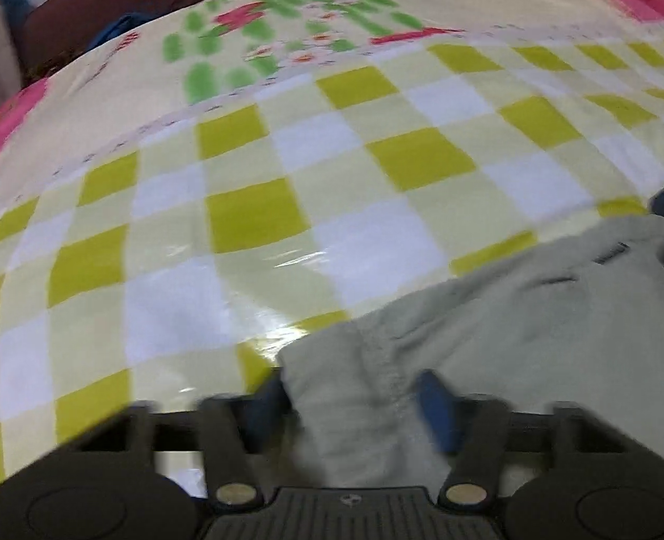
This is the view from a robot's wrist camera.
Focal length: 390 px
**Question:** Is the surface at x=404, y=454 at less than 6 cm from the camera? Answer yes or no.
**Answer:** no

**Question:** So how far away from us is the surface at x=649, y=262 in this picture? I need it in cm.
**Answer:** 15.4 cm from the camera.

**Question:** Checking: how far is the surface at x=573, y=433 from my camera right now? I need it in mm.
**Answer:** Somewhere near 72 mm.

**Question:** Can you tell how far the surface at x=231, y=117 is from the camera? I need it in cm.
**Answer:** About 30.3 cm from the camera.

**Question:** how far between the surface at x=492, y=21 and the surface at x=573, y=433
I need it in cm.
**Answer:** Roughly 49.5 cm.

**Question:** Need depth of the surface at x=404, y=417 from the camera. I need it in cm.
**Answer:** It's 12.6 cm away.

